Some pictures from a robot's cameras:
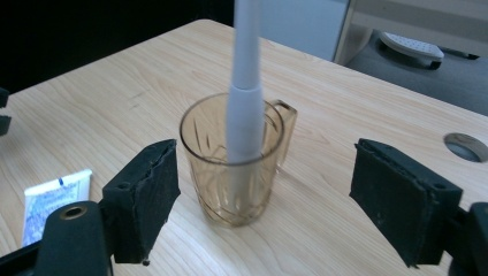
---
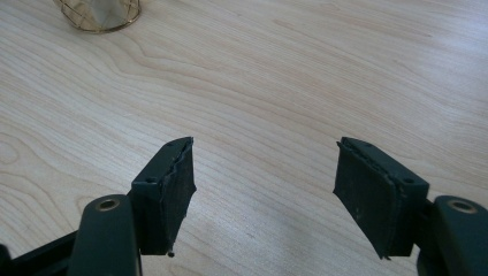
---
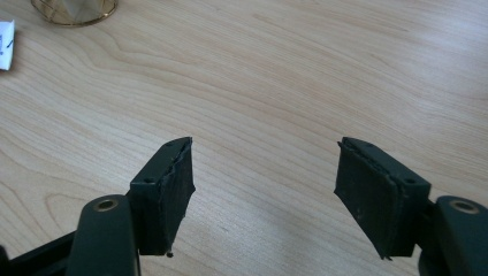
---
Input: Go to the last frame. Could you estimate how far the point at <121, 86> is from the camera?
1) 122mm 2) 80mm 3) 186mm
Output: 3) 186mm
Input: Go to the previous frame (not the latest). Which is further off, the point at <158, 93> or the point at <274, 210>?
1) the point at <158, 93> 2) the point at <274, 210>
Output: 1) the point at <158, 93>
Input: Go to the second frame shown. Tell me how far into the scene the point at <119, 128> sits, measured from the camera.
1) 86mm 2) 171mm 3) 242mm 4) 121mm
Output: 2) 171mm
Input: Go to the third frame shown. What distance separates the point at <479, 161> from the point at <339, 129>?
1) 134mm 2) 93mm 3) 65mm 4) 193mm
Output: 2) 93mm
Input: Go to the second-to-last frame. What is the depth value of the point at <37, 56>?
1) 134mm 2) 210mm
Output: 2) 210mm
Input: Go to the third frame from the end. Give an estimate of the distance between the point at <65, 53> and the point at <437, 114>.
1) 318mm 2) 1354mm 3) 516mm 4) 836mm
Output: 2) 1354mm
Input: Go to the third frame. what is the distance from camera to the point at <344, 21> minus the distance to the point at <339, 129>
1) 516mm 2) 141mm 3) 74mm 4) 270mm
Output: 3) 74mm
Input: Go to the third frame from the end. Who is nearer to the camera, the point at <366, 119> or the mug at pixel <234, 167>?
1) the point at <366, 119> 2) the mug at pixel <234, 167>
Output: 2) the mug at pixel <234, 167>
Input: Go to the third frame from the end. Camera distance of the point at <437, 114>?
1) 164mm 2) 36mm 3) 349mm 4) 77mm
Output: 3) 349mm
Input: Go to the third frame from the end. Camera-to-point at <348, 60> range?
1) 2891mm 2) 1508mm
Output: 2) 1508mm
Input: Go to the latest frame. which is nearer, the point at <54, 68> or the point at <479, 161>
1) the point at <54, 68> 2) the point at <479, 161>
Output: 2) the point at <479, 161>
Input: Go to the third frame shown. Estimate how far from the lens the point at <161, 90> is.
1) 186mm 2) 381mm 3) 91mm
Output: 1) 186mm
